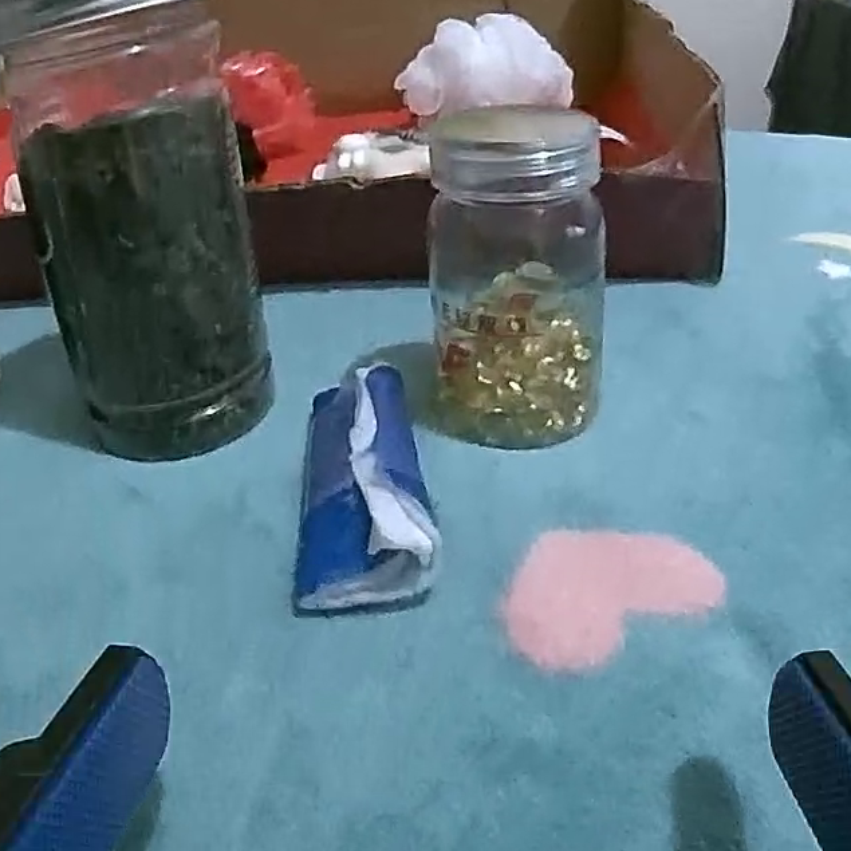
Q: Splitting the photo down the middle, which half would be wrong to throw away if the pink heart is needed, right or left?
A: Right
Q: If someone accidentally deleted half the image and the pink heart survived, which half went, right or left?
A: Left
